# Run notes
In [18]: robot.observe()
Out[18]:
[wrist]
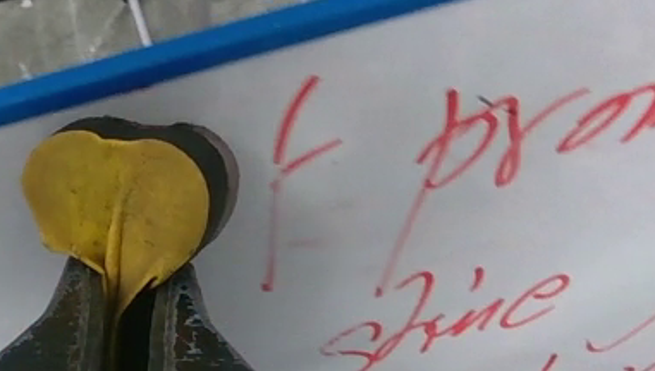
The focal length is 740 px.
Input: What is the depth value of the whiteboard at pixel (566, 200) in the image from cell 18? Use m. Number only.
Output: 0.180
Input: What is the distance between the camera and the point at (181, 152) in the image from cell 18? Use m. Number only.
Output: 0.119
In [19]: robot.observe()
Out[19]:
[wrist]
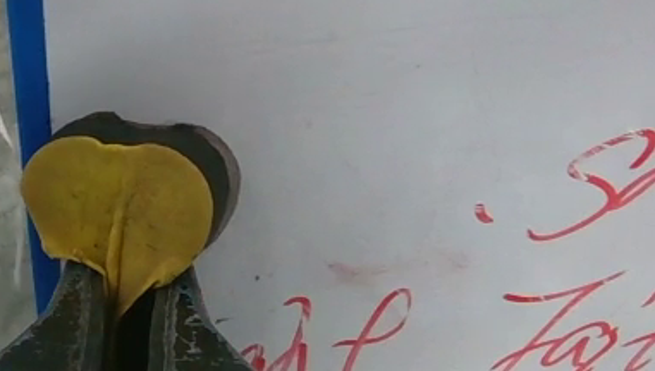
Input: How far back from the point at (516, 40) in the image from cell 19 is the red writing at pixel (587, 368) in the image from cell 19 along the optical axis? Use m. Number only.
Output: 0.050
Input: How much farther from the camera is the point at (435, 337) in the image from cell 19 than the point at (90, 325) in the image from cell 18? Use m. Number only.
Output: 0.094
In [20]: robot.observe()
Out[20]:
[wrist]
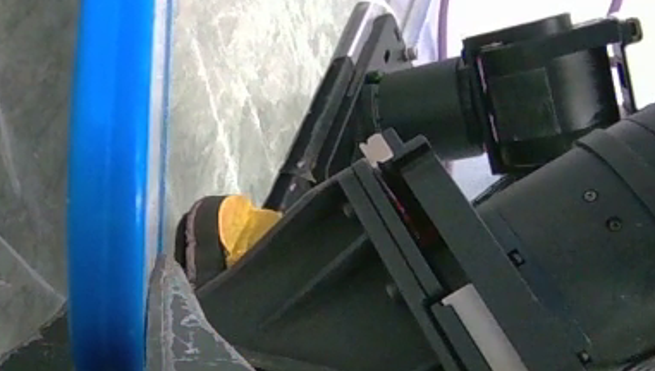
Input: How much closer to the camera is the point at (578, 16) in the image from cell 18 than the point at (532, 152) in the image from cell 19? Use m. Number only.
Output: 0.023
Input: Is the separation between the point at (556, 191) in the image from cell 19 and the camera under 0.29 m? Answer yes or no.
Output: yes
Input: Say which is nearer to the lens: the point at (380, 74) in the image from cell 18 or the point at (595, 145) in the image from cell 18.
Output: point at (380, 74) in the image from cell 18
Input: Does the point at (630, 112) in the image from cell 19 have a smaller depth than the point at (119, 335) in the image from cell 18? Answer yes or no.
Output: no
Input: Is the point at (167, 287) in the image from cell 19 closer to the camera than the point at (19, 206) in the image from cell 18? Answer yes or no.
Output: yes
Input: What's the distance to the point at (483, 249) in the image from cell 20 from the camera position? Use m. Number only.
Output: 0.191
